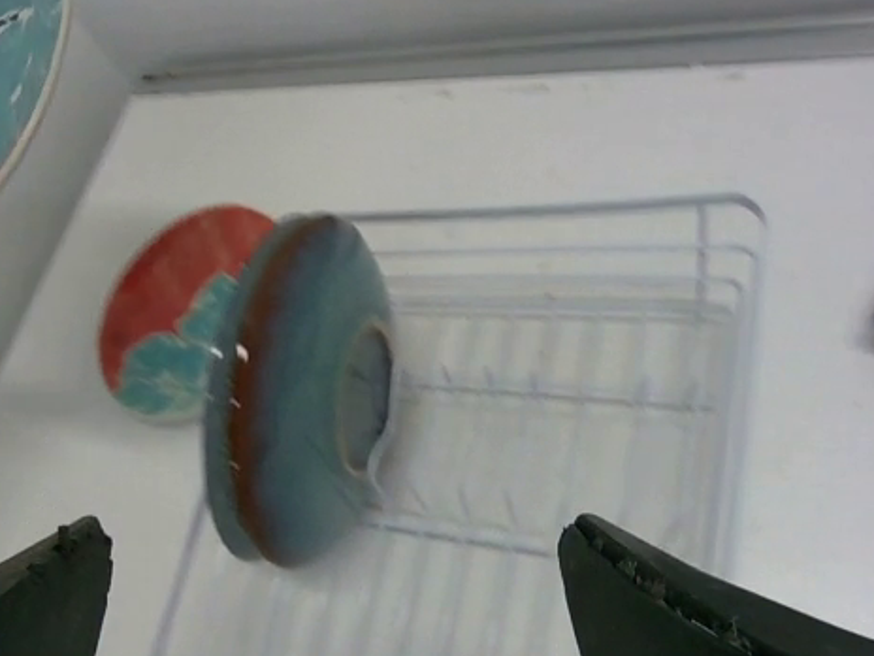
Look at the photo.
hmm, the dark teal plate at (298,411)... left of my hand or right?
left
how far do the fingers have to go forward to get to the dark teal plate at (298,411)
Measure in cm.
17.8
